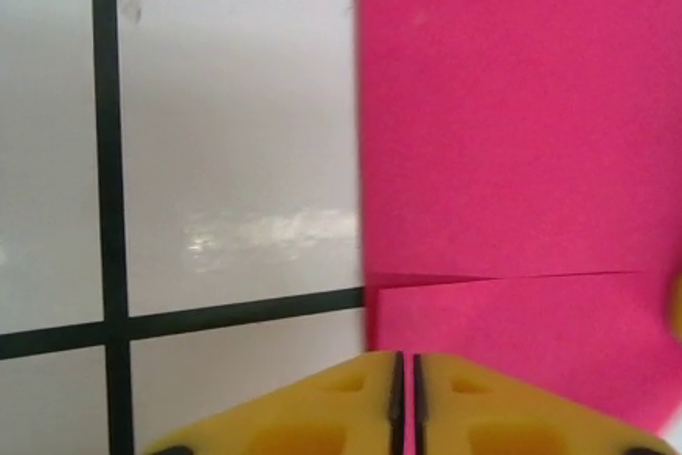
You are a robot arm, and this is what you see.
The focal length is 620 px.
How much farther forward along the approach axis is the pink paper at x=578, y=336 than the fingertips (mm)? Just the number. 40
how much do we shift the wrist sideways to center the fingers on the pink paper at x=578, y=336
I need it in mm. Just the number. Positive means right. 39
